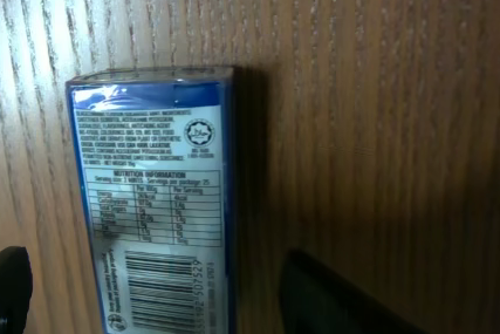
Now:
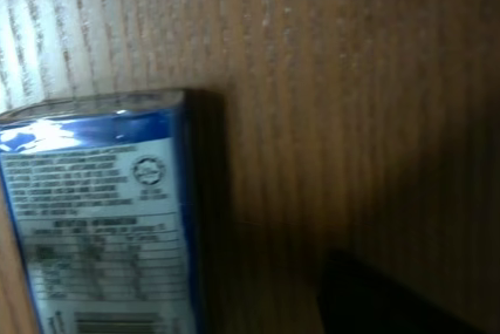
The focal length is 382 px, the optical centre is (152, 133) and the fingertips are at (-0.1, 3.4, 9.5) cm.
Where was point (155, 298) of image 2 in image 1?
[194, 243]
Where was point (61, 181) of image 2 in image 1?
[124, 136]
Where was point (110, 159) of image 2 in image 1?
[167, 120]
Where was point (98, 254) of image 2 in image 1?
[150, 202]
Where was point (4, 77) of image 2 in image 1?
[75, 47]
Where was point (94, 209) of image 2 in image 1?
[150, 162]
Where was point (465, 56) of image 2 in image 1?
out of view
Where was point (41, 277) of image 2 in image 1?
[99, 218]
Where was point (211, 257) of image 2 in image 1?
[245, 218]
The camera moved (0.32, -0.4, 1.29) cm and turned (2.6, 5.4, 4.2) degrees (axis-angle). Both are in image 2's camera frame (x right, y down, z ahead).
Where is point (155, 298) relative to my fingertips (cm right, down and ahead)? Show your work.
Same point in image 1: (194, 243)
Lens distortion: small
Without the rotation = (194, 243) rotated by (-2.6, -5.4, -4.2) degrees = (167, 259)
Parallax in y = 259 - 298 = -39 px
Pixels from centre = 259 - 133 = 126 px
Depth = (focal length × move down - pixels from centre × move ahead) / parallax = (382 × (-0.4) - 126 × 1.29) / (-39) = (-152.8 - 162.54) / (-39) = -315.34 / (-39) = 8.1 cm
Right of the camera = (x - centre x) × depth / focal length = (155 - 152) × 8.1 / 382 = 0.1 cm
Down from the camera = (y - centre y) × depth / focal length = (298 - 133) × 8.1 / 382 = 3.5 cm
Offset = (right, down, depth) - fingertips = (0.1, 3.5, 8.1) - (-0.1, 3.4, 9.5) = (0.2, 0.1, -1.4) cm
Is that point where the fingertips would close? yes
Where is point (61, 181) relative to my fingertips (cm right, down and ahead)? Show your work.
Same point in image 1: (124, 136)
Lens distortion: small
Without the rotation = (124, 136) rotated by (-2.6, -5.4, -4.2) degrees = (88, 157)
Parallax in x = 88 - 61 = 27 px
Pixels from centre = 88 - 152 = -64 px
Depth = (focal length × move right - pixels from centre × move ahead) / parallax = (382 × 0.32 - (-64) × 1.29) / 27 = (122.24 - (-82.56)) / 27 = 204.8 / 27 = 7.6 cm
Right of the camera = (x - centre x) × depth / focal length = (61 - 152) × 7.6 / 382 = -1.8 cm
Down from the camera = (y - centre y) × depth / focal length = (181 - 133) × 7.6 / 382 = 1.0 cm
Offset = (right, down, depth) - fingertips = (-1.8, 1.0, 7.6) - (-0.1, 3.4, 9.5) = (-1.7, -2.4, -1.9) cm
Is that point where the fingertips would close? no
